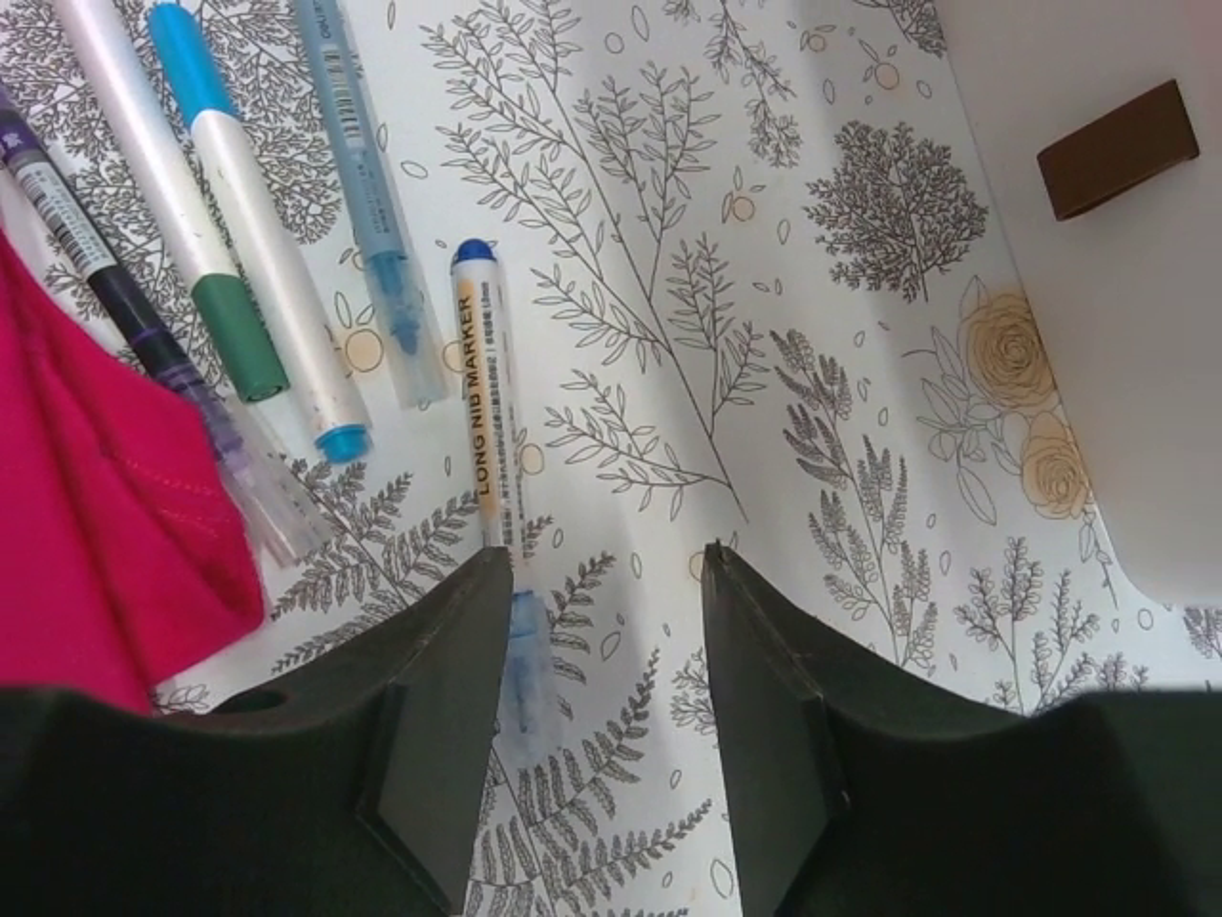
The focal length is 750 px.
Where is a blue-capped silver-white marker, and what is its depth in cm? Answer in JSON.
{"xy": [270, 253], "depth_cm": 19.1}
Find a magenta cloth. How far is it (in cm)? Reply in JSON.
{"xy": [128, 577], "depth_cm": 16.5}
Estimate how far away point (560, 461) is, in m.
0.205
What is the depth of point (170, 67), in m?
0.187
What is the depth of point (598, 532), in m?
0.205
